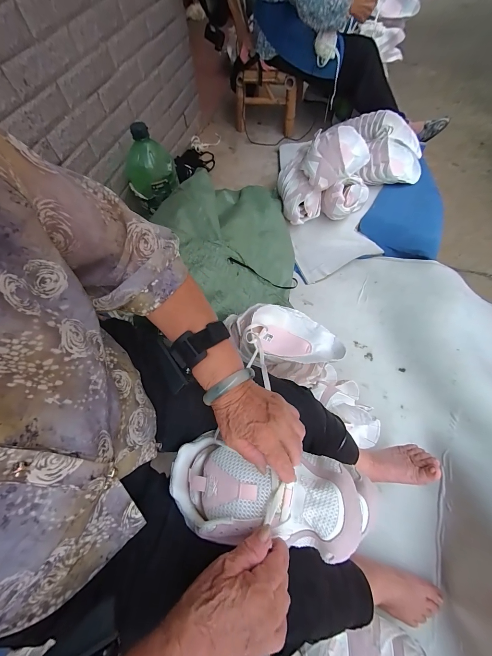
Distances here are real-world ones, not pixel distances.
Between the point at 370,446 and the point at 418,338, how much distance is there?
0.359 metres

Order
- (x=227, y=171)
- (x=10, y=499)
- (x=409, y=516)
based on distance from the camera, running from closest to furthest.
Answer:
(x=10, y=499) < (x=409, y=516) < (x=227, y=171)

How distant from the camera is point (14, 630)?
0.253 m

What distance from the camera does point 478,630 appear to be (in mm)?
495

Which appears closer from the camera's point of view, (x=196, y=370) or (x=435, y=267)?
(x=196, y=370)

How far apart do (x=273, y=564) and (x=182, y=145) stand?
1.535m

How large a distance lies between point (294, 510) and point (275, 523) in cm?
2.5

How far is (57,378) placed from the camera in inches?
7.94

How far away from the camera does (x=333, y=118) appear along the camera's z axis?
143.7 centimetres

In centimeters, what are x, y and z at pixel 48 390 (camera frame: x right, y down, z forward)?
(-14.1, 4.4, 19.2)

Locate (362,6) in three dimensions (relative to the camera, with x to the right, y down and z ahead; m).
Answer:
(0.439, -1.215, 1.019)

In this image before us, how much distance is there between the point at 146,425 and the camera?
33.1cm

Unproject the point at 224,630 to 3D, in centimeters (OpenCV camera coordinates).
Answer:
(-1.7, 24.2, 21.5)

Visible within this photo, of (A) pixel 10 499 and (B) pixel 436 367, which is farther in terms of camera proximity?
(B) pixel 436 367

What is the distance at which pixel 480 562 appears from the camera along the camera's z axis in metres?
0.523

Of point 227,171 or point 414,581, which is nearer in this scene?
point 414,581

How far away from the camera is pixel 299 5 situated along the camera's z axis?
94.6cm

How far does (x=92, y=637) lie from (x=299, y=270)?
0.943 m

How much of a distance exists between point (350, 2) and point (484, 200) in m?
0.939

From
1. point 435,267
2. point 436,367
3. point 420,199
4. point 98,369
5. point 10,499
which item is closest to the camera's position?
point 10,499

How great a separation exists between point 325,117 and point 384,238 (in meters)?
0.946

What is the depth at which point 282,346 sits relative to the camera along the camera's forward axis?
0.616 metres

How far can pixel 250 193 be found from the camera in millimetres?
975
